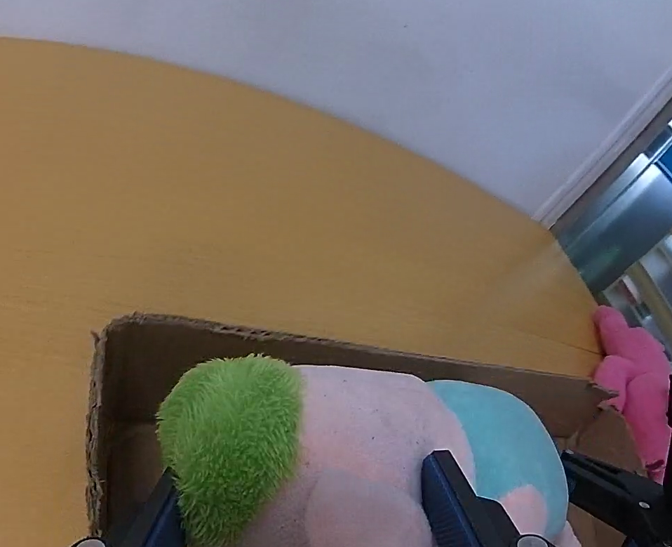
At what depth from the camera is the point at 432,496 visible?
0.09 m

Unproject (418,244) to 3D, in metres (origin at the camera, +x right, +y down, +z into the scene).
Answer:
(0.093, -0.034, 0.486)

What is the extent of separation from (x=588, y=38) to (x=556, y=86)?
0.418ft

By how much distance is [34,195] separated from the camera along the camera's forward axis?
0.25 metres

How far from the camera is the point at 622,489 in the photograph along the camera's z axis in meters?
0.17

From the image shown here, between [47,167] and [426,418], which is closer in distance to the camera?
[426,418]

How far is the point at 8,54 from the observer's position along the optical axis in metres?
0.36

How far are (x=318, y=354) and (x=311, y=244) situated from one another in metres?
0.20

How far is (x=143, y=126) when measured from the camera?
14.66 inches

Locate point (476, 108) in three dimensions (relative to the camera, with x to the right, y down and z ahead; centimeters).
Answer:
(25.3, -30.6, 71.7)

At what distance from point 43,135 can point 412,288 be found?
14.40 inches

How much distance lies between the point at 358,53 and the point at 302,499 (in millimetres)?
644

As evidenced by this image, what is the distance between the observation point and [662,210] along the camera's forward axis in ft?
2.68

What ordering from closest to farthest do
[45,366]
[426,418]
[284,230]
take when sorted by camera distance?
1. [426,418]
2. [45,366]
3. [284,230]

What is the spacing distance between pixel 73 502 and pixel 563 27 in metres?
0.89

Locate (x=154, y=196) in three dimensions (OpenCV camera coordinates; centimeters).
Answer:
(-13.8, -6.4, 31.1)

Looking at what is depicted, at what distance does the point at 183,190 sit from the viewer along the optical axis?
0.33 metres

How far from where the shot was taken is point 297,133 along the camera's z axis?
53.2cm

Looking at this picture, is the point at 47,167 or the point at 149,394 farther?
the point at 47,167

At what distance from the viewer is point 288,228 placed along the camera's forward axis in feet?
1.22

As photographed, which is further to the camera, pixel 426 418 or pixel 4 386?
pixel 4 386

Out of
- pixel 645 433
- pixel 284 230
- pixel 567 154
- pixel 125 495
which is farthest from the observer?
pixel 567 154

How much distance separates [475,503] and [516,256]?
664 mm
